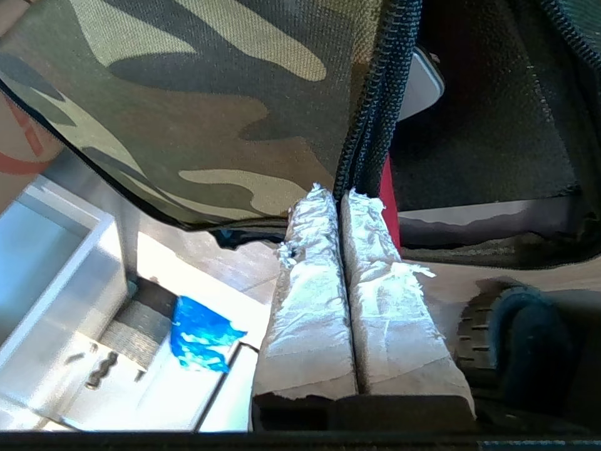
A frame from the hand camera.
- the spot at (575, 218) range from camera (meters): 0.169
- distance camera to the spot at (141, 134) (meters): 0.254
- the spot at (104, 208) z distance from camera (meters): 0.818
- the spot at (144, 142) or the spot at (2, 138) farther away: spot at (2, 138)
- the spot at (496, 387) z distance from camera (meters): 0.458
- the spot at (482, 321) camera distance (meters): 0.492
